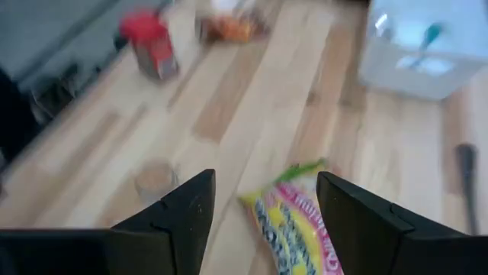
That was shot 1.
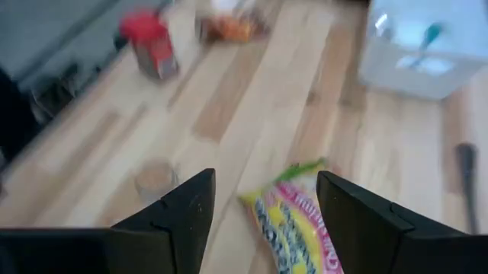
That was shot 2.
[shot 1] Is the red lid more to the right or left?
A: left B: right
A
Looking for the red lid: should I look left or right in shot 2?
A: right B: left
B
